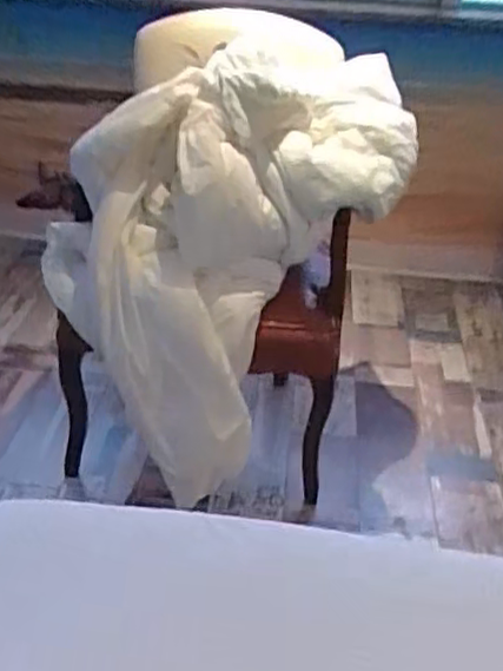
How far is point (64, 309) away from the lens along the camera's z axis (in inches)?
61.34

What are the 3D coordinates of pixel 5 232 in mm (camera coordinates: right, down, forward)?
(-875, -364, 2756)

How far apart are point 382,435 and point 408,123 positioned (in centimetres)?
83.1

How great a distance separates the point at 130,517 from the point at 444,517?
99.0 cm

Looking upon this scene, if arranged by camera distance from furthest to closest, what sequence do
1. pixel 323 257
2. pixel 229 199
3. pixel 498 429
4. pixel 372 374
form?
pixel 372 374 → pixel 498 429 → pixel 323 257 → pixel 229 199

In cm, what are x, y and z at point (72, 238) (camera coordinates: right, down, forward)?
(-36.0, -19.4, 156.4)

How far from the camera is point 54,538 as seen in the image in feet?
3.276

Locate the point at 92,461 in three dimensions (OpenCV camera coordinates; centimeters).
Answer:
(-37.2, 29.5, 181.2)

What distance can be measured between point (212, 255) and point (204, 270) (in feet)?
0.120

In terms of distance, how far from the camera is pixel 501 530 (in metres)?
1.766

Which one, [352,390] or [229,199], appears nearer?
[229,199]

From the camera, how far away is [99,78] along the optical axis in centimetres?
210.4

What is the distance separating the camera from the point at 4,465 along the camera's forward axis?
72.02 inches

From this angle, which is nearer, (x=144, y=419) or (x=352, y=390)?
(x=144, y=419)

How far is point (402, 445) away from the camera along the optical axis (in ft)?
6.668

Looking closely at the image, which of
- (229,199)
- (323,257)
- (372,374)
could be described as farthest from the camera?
(372,374)

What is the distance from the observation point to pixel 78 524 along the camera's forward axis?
3.305ft

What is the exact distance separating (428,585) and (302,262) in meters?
0.800

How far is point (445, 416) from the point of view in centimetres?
207.8

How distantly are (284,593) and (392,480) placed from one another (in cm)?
104.5

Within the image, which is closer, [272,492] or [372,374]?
[272,492]

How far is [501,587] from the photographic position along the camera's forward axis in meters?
0.904

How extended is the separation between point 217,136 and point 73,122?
3.083 ft
